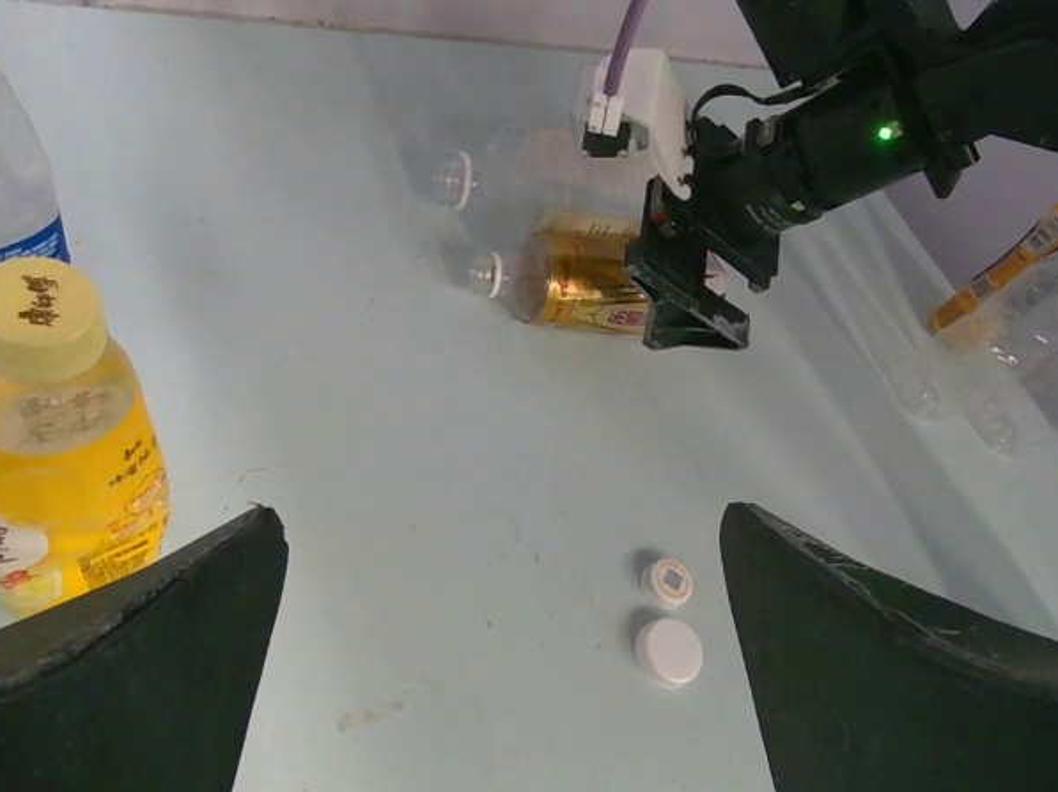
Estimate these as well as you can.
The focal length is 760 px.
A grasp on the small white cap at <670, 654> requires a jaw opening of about 41 millimetres.
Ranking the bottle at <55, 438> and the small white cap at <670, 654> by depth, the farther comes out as the small white cap.
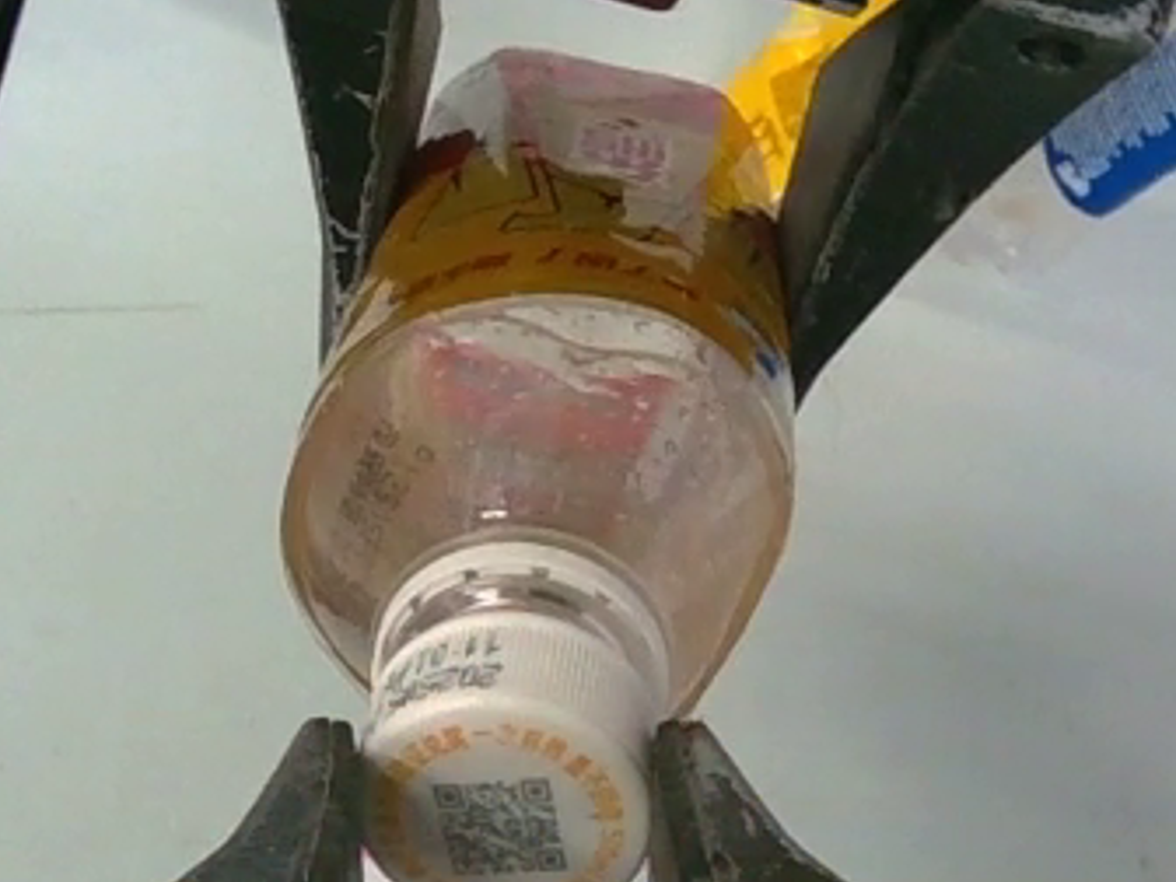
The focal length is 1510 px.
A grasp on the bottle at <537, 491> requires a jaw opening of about 58 millimetres.
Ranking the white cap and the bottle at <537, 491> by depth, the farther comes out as the bottle.
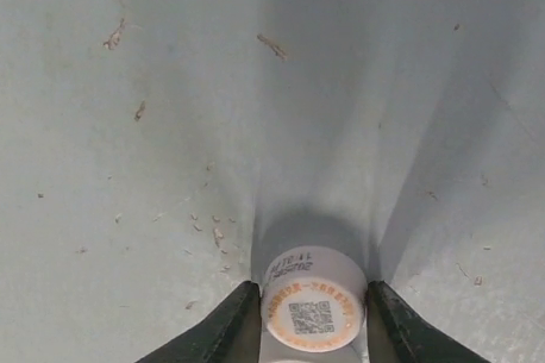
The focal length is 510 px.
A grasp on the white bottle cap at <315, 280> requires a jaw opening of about 27 millimetres.
